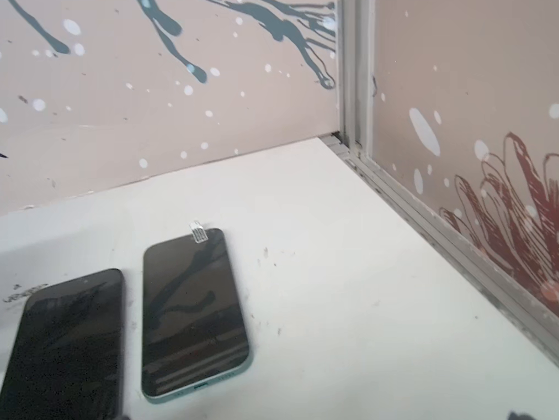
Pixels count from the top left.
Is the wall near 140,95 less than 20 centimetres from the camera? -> no
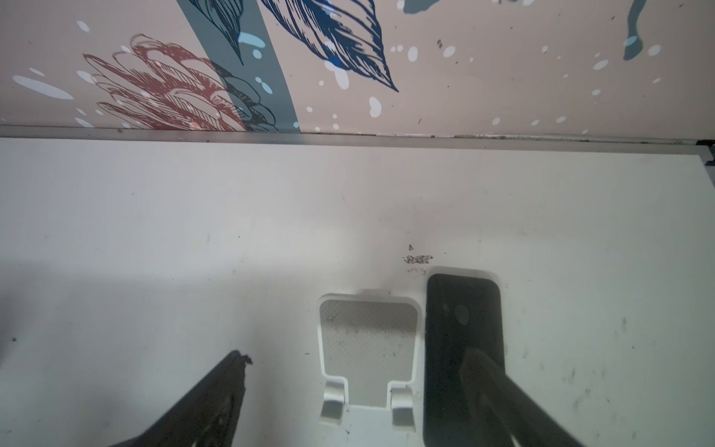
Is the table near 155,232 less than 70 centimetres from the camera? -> yes
